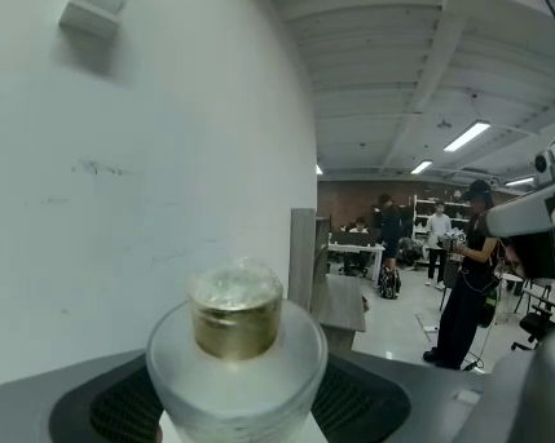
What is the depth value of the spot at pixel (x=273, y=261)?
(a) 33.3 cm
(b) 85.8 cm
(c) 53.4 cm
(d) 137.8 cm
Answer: b
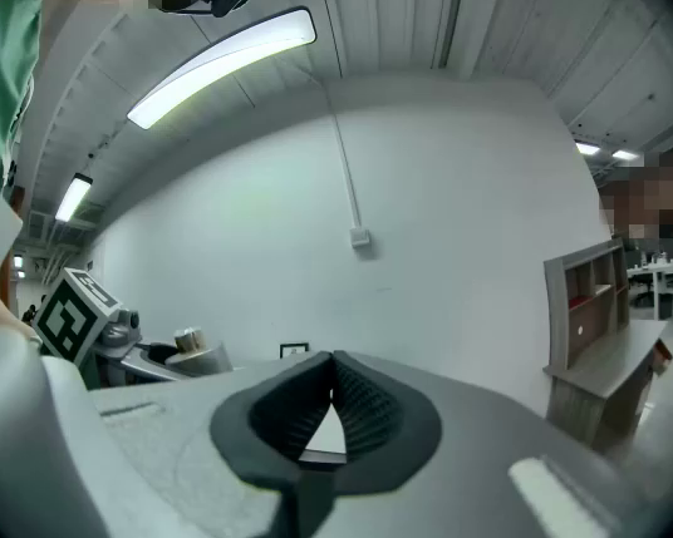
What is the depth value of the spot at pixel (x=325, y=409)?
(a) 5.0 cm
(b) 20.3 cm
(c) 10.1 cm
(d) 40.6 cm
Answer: c
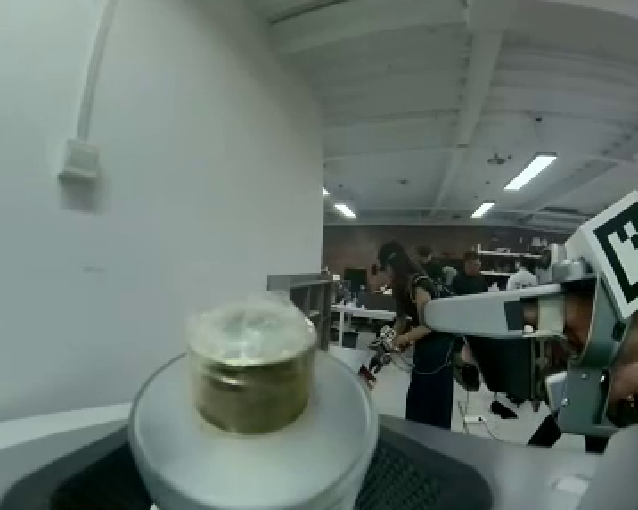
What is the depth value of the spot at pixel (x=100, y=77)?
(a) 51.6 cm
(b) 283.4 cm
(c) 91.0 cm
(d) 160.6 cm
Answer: a
